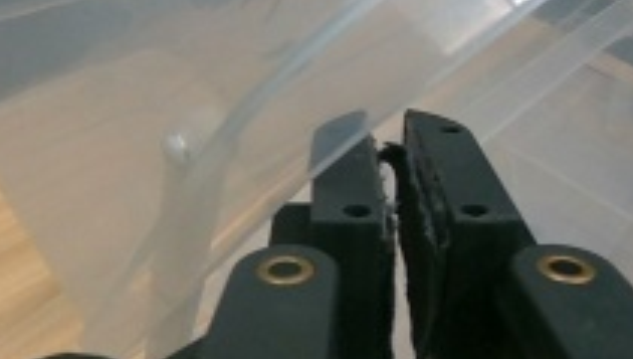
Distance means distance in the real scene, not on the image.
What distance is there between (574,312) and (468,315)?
20 millimetres

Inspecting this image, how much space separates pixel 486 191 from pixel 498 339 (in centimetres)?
2.0

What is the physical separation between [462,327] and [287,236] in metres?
0.028

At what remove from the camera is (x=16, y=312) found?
0.349m

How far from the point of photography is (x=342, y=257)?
86 mm

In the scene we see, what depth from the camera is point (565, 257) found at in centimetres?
7.8

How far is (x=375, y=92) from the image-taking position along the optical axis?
9.6 cm

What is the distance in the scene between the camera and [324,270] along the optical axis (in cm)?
7.6

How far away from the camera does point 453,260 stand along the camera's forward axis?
0.083m

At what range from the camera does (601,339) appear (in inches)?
2.50

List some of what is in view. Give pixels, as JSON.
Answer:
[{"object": "lid", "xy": [197, 10]}]

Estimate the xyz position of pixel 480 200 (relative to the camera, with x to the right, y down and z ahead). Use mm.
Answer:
(22, 3, 86)

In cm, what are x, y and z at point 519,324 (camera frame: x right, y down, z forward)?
(2.3, 1.6, 7.3)

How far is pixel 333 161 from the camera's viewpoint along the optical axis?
0.100 metres
